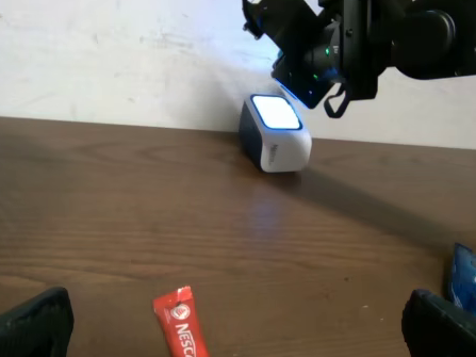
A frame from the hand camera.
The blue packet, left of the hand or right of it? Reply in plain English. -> Right, no doubt.
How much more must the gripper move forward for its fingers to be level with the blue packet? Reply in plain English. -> 192 millimeters along the approach axis.
